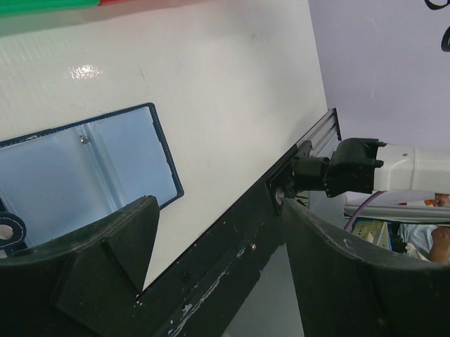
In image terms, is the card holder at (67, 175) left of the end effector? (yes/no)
yes

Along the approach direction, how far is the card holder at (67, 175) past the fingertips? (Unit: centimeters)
Along where the gripper points, the separation between its tips and the card holder at (67, 175) is 4.4 cm.

